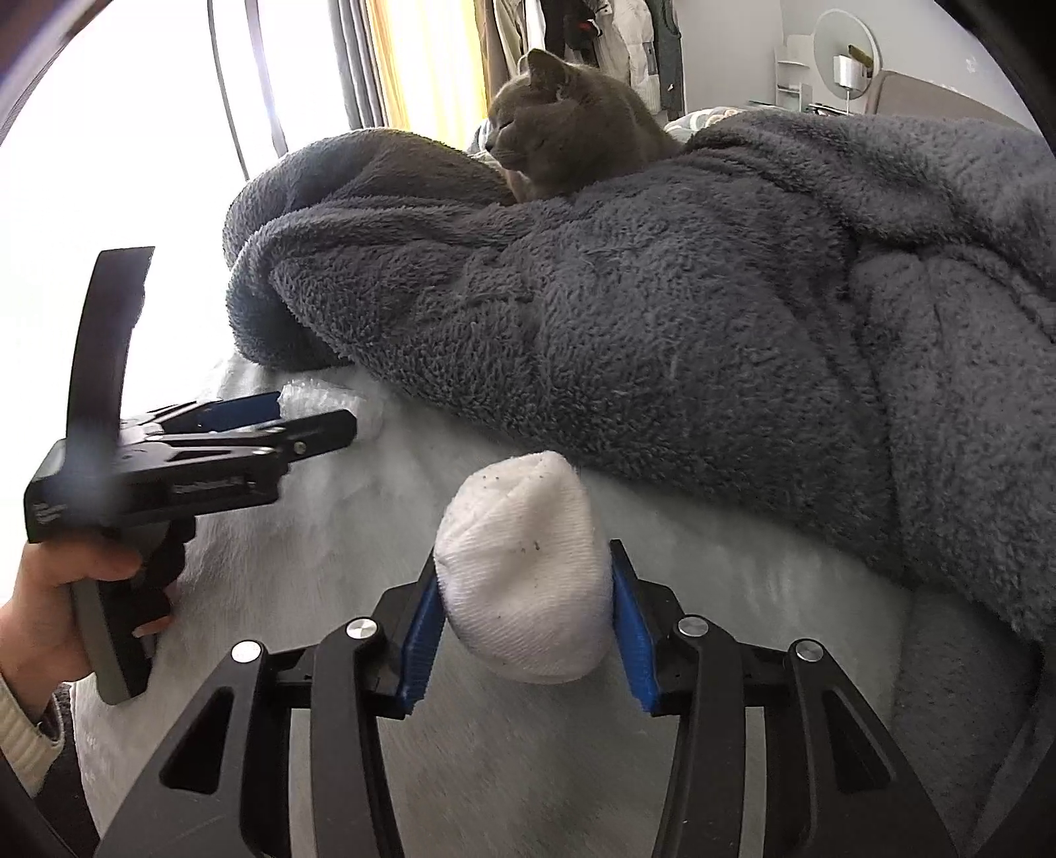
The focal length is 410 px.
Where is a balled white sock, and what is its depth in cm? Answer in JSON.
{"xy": [519, 552], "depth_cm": 9.7}
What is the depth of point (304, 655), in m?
0.07
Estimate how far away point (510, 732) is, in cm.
11.0
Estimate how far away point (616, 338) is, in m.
0.16
